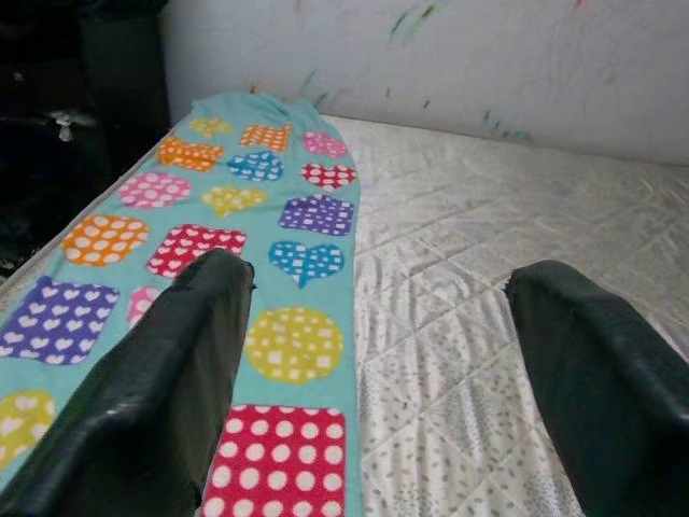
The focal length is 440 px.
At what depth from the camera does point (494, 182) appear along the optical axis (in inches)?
41.48

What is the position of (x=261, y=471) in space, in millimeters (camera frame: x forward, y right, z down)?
(436, -83, 215)

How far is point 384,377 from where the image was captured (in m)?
0.549

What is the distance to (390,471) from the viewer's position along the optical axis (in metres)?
0.454

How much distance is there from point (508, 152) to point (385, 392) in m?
0.925

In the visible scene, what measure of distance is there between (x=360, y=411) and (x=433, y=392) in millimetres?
97

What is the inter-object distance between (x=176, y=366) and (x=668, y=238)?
1.127 meters

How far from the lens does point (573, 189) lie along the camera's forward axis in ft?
3.537

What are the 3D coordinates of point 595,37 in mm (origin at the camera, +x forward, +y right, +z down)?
(1152, 666, -578)

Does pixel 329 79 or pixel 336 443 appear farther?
pixel 329 79

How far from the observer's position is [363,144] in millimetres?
1142

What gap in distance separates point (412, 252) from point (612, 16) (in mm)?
904

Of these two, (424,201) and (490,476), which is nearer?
(490,476)

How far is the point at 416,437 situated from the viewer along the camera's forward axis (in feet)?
1.597

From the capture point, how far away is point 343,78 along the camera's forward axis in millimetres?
1270

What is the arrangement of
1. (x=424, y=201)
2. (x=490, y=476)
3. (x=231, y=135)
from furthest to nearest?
1. (x=231, y=135)
2. (x=424, y=201)
3. (x=490, y=476)

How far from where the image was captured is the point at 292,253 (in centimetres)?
73.0

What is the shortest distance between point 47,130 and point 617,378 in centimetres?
127.7

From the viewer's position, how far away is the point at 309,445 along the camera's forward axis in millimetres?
463

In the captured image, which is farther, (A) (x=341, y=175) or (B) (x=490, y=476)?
(A) (x=341, y=175)

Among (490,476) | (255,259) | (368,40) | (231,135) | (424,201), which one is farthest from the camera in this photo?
(368,40)

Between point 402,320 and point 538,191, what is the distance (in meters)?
0.612

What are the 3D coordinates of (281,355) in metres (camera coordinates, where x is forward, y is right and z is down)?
(0.555, -0.079, 0.127)
